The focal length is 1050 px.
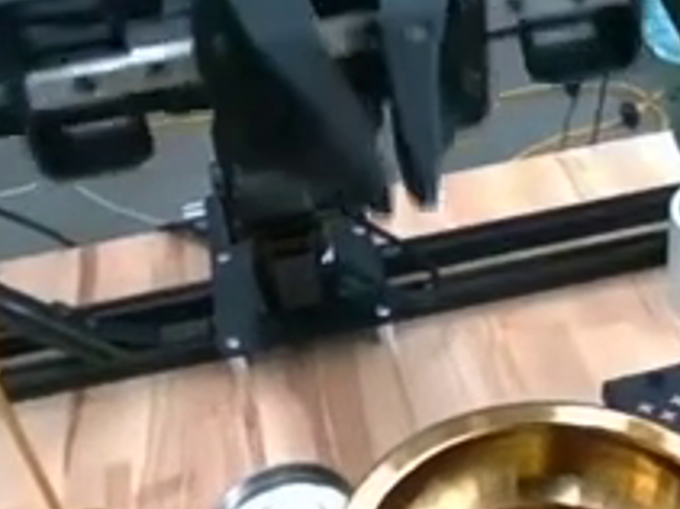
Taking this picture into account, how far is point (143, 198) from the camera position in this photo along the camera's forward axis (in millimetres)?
2525

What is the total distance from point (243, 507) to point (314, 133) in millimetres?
293

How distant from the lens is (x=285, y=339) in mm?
756

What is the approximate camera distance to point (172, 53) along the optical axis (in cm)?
31.3

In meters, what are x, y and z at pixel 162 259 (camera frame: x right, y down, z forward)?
(-0.142, 0.006, 0.875)

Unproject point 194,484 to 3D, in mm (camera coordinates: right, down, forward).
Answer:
(-92, 148, 666)

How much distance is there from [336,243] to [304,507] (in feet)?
0.980

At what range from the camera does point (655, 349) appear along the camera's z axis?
2.298 feet

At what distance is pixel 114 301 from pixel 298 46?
55.9 cm

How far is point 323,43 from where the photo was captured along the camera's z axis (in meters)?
0.292

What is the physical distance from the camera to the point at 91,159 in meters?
0.320

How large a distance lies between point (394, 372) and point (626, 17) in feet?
1.399

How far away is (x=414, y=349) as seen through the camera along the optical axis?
2.429 ft

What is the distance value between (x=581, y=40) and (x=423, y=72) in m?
0.090

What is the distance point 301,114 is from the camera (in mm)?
277

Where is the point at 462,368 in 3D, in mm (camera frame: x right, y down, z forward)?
(86, 80, 716)

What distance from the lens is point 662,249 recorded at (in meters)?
0.772
